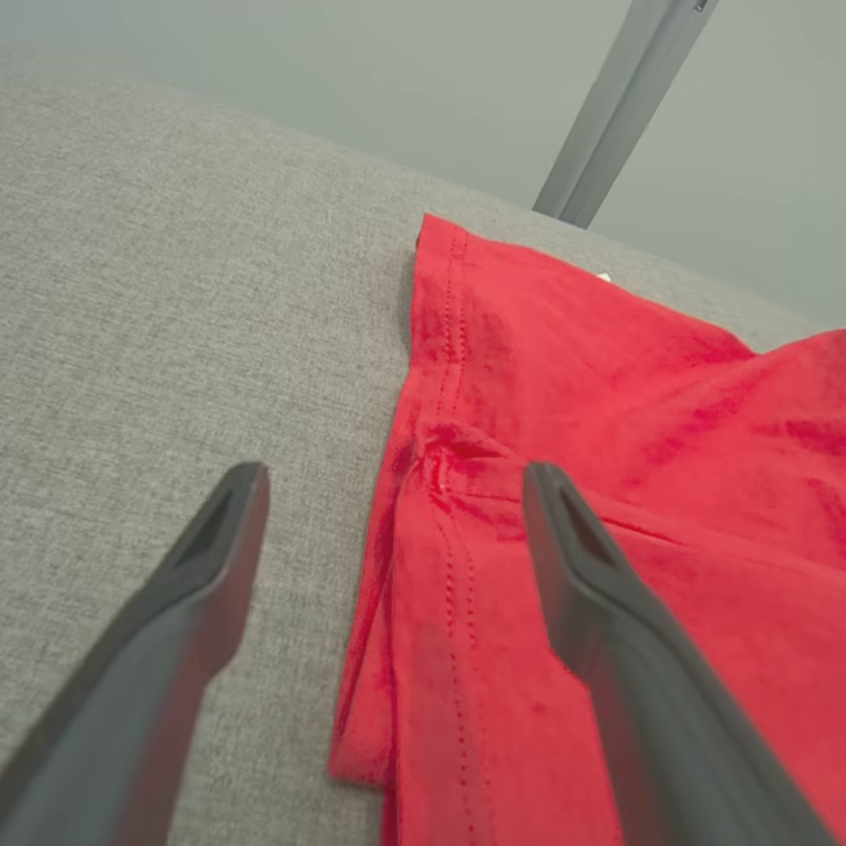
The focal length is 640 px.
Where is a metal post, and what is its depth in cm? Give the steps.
Location: (624, 104)
Edges: (592, 86), (650, 119)
Size in the image = √((650 − 592)² + (119 − 86)²) = 67 px
Real size ≈ 6.8 cm
Distance from the camera = focal length × real size / size in the image = 640 × 6.8 / 67 = 65.0 cm
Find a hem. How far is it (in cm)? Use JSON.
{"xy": [443, 612], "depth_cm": 14.0}
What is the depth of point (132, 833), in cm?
6.1
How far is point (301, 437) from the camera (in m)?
0.17
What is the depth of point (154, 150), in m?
0.27
